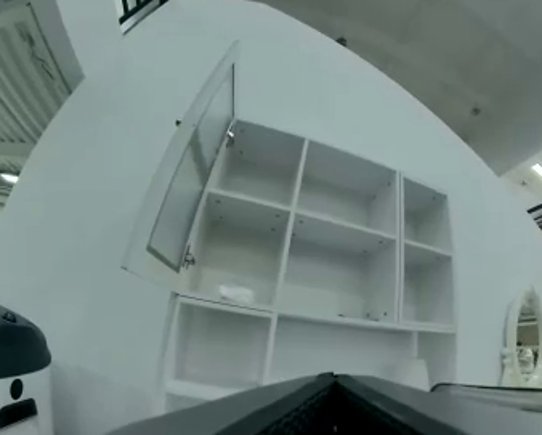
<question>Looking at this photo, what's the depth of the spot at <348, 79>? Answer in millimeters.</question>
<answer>1494 mm</answer>
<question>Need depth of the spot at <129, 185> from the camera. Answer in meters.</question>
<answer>0.963 m</answer>
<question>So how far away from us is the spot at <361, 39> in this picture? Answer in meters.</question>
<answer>3.381 m</answer>
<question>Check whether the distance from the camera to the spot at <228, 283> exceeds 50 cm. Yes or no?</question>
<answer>yes</answer>
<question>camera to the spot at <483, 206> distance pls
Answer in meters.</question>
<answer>1.208 m</answer>
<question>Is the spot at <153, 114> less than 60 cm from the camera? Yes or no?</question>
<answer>no</answer>
